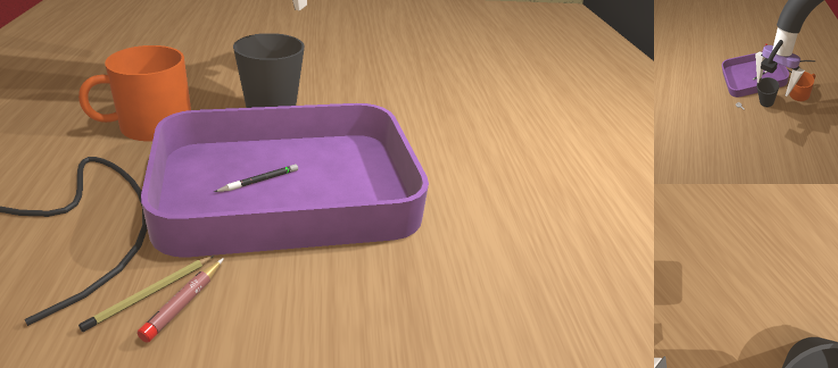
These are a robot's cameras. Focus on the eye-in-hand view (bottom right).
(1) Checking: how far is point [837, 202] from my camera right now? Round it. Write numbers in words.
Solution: Ten inches
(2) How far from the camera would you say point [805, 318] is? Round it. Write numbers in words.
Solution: Ten inches
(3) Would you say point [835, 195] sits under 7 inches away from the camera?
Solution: No
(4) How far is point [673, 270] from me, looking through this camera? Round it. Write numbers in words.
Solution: Eleven inches
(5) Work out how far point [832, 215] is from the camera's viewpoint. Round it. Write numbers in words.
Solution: Ten inches
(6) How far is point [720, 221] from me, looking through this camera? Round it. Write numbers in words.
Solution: Eleven inches
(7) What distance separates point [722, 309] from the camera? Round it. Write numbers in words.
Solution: Eleven inches
